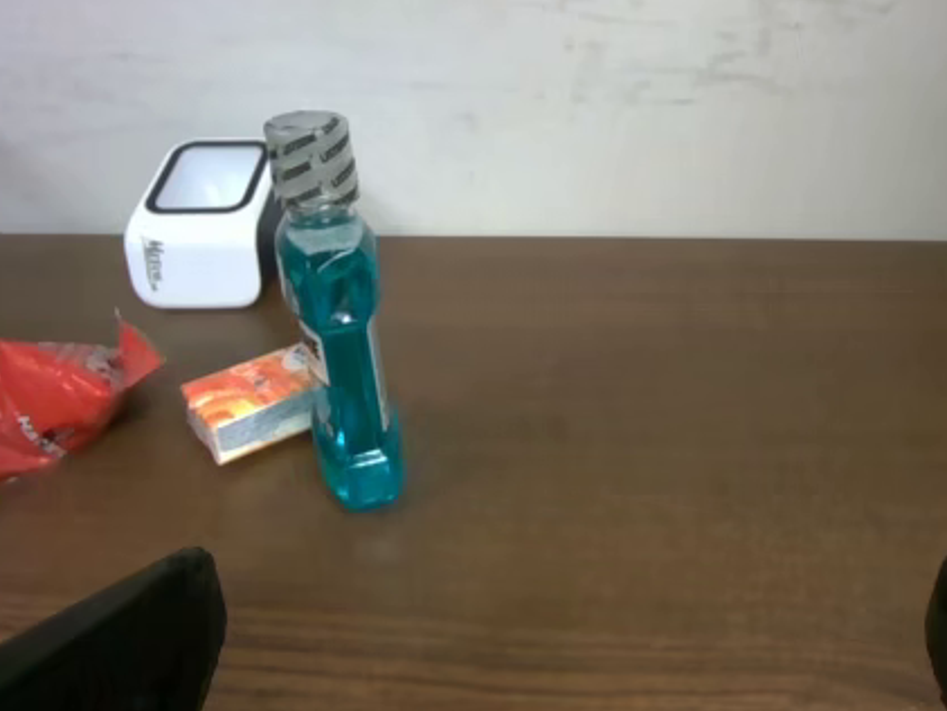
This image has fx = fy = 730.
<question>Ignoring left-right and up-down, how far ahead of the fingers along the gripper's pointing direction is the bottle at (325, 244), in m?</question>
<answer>0.193 m</answer>
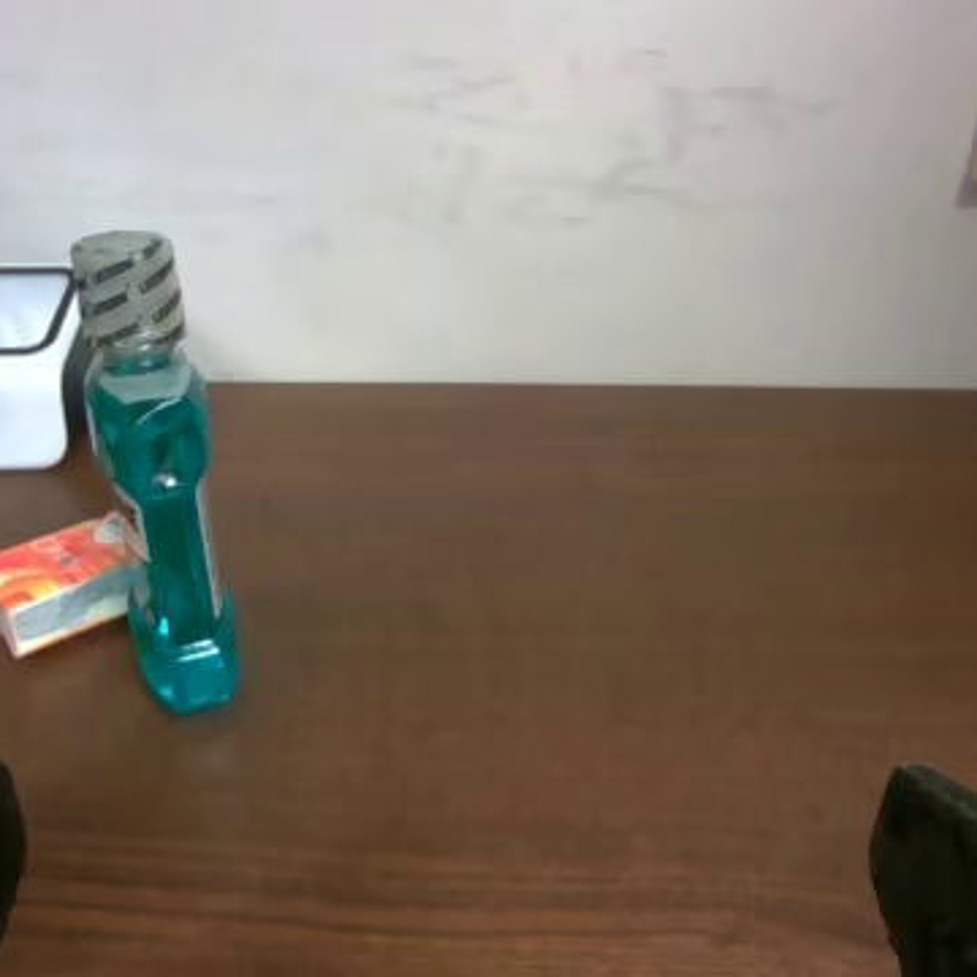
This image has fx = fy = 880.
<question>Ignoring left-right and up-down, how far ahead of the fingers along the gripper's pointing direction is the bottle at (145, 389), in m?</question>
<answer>0.194 m</answer>
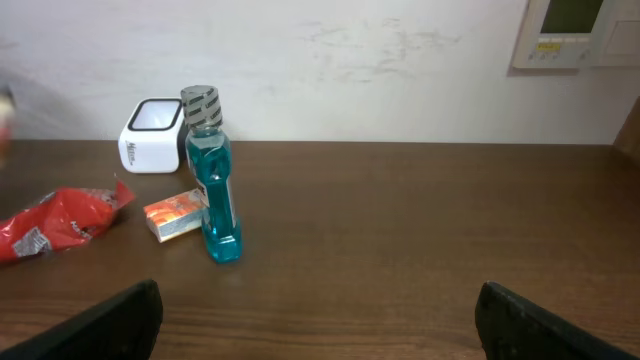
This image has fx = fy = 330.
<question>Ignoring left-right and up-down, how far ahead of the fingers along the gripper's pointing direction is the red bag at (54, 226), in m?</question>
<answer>0.215 m</answer>
